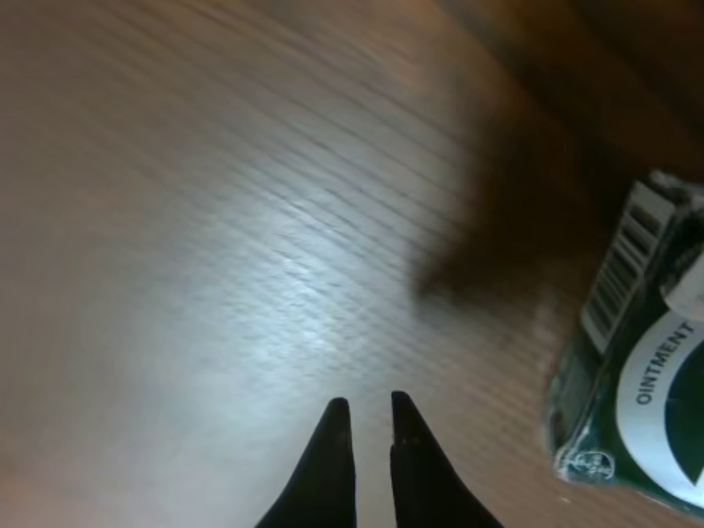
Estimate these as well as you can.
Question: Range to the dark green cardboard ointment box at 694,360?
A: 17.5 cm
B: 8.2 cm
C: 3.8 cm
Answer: B

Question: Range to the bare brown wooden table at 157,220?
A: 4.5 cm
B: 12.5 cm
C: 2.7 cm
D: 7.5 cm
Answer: B

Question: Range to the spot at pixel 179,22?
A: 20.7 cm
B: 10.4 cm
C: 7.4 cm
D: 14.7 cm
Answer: B

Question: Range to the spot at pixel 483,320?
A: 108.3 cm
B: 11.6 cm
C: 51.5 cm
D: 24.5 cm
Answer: B

